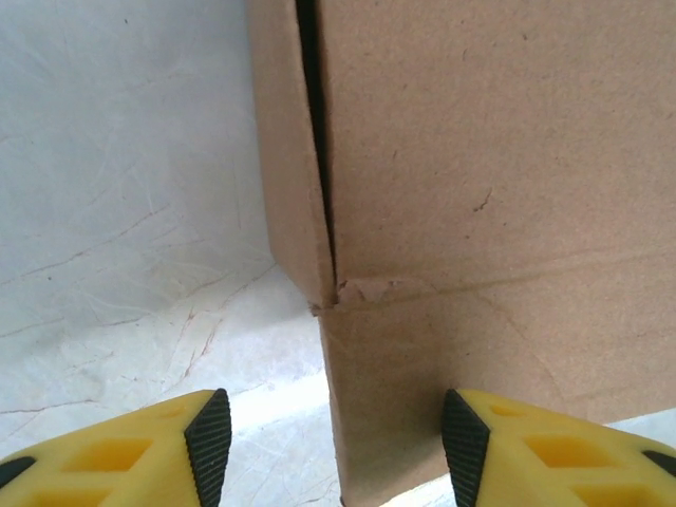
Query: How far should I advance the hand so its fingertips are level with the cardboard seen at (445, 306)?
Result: About 0.8 cm, forward only.
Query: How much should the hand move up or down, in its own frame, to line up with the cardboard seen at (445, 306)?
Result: It's 2.3 cm up.
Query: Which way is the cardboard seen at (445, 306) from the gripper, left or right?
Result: Easy: right.
